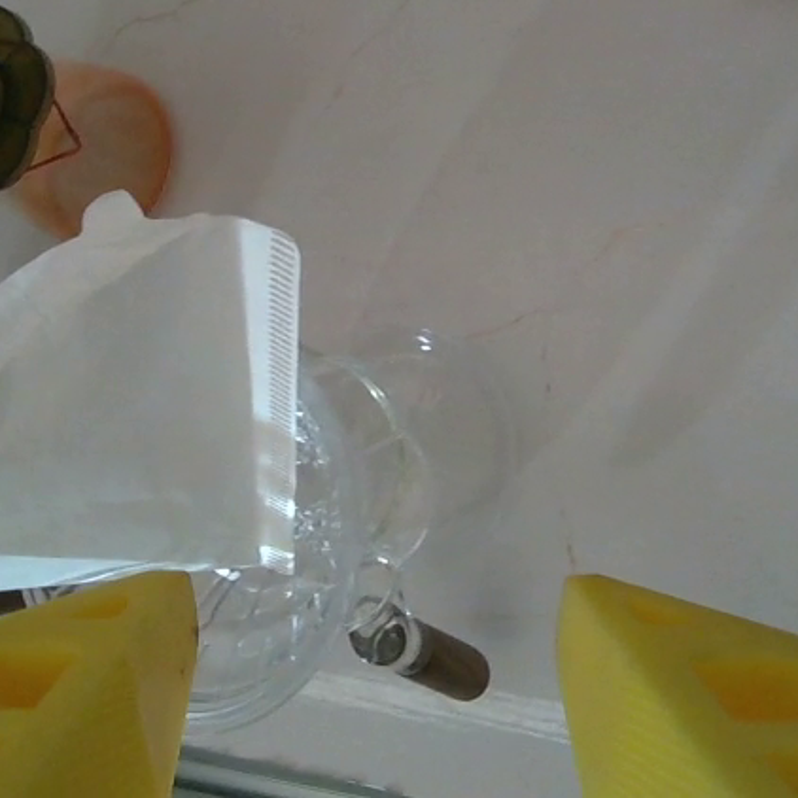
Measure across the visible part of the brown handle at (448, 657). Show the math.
Real span ≈ 2.0 cm
Endpoints: (434, 689), (457, 639)
Span in pixels = sqrt((457 - 434)^2 + (689 - 639)^2) = 55 px
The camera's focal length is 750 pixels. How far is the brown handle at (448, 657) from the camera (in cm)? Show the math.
Depth = focal length * real span / span in pixels = 750 * 2.0 / 55 = 27.3 cm
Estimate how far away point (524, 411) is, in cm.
34.2
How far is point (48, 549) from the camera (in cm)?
15.9
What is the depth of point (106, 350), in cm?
15.4
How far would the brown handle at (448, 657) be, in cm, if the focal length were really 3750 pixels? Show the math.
Depth = focal length * real span / span in pixels = 3750 * 2.0 / 55 = 136.4 cm
